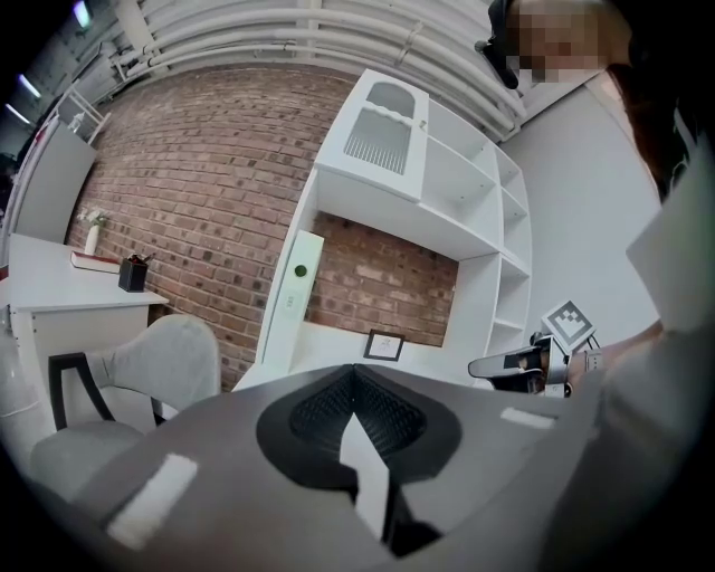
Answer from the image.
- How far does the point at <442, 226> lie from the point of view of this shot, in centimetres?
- 50.3 centimetres
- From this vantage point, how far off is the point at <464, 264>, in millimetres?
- 703 millimetres
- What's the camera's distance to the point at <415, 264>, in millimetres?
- 780 millimetres
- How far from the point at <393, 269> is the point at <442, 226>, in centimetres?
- 30.2 centimetres
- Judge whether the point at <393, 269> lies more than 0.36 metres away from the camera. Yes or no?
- yes
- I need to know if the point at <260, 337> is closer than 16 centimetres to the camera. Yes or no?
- no
